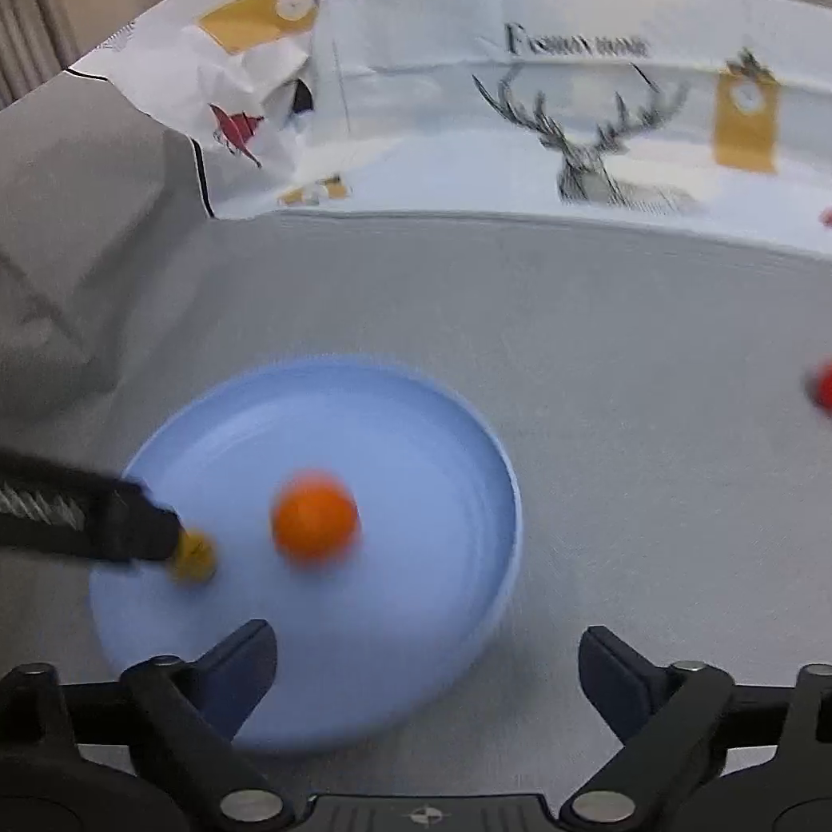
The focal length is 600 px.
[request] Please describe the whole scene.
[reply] A round blue plate sits on a grey surface, with a blurry orange ball-shaped object and a smaller yellow object on it. A dark arm-like tool reaches in from the left, and two black gripper jaws show at the bottom. Behind the plate is a white printed cloth, and part of a red object shows at the right edge.
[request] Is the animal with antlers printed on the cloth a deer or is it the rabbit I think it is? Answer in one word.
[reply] Deer
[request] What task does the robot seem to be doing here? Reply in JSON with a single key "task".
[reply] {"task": "placing or picking up small objects on a round plate"}
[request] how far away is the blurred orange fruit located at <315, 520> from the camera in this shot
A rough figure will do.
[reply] approx. 24 cm
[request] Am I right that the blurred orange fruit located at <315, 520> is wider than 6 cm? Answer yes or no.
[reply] no
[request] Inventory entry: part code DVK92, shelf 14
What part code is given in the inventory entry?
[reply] The part code is DVK92.
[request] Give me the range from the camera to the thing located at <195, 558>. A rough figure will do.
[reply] approx. 24 cm
